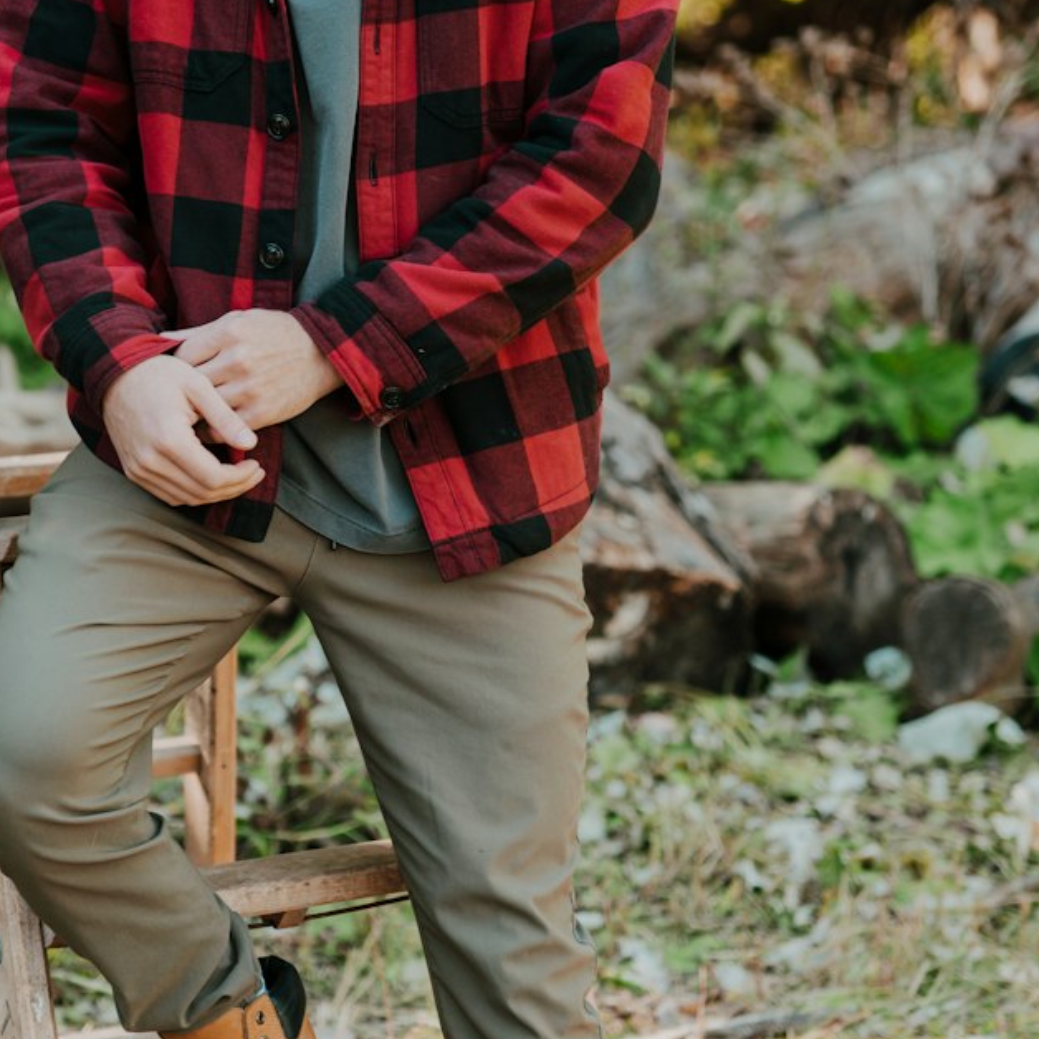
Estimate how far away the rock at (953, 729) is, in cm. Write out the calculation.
Opposite edges: (901, 757), (1008, 716)
True size ≈ 22.1 cm
Size in the image = √((1008 - 901)² + (757 - 716)²) = 115 px
Focal length ≈ 2160 px
Distance = focal length · true size / size in the image = 2160 · 22.1 / 115 = 415.1 cm
